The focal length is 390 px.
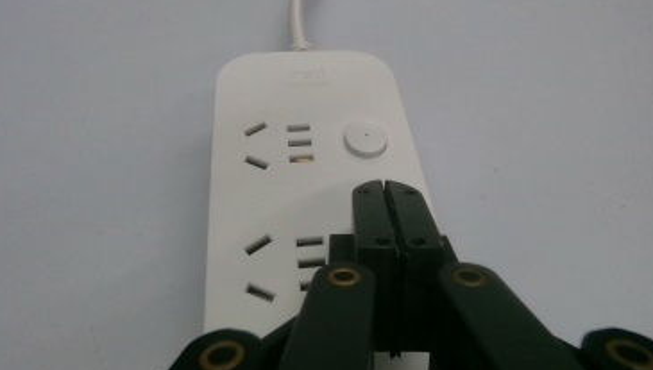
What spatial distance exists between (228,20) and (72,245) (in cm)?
13.5

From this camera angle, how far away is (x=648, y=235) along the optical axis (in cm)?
15.0

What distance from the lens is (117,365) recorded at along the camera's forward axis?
0.118 meters

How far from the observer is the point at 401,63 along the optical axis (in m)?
0.198

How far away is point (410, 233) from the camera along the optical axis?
0.263ft

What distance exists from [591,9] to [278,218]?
24.5 centimetres

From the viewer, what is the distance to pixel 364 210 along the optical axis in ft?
0.290

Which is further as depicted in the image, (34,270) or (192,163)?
(192,163)

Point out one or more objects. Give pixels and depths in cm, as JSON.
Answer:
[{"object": "strip", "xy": [305, 158], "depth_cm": 12.5}]

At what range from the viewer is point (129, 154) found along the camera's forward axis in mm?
160

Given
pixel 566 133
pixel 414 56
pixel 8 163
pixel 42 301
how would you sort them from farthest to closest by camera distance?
pixel 414 56
pixel 566 133
pixel 8 163
pixel 42 301

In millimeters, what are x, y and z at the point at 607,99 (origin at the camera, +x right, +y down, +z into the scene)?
(144, -44, 192)

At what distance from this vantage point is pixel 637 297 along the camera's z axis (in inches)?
5.35

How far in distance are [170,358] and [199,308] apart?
16 mm

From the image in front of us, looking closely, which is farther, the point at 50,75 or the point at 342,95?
the point at 50,75

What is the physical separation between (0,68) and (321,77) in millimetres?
152

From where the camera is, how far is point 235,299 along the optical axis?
3.95 inches

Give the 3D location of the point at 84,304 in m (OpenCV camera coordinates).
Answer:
(-0.078, 0.039, 0.128)
